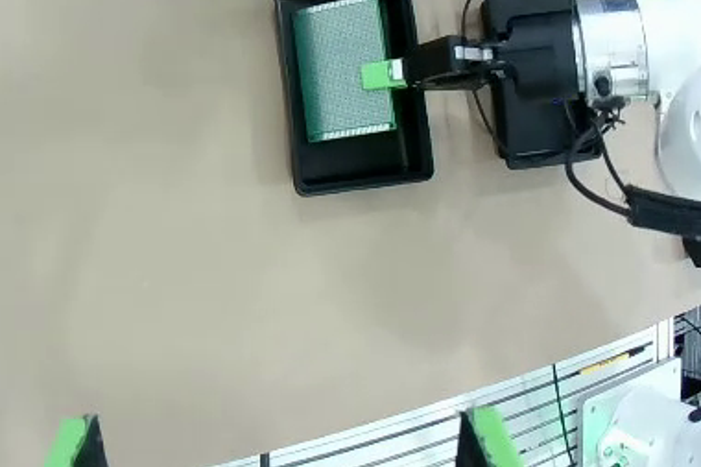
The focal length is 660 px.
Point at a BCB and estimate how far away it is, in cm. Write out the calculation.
Location: (340, 71)
Edge pixels: (334, 2), (352, 135)
Apparent span = sqrt((352 - 334)**2 + (135 - 2)**2) = 134 px
True span ~ 11.9 cm
Distance from the camera = focal length * true span / apparent span = 660 * 11.9 / 134 = 58.6 cm
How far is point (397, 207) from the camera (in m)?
0.622
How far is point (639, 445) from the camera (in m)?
0.850
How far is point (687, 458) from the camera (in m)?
0.780
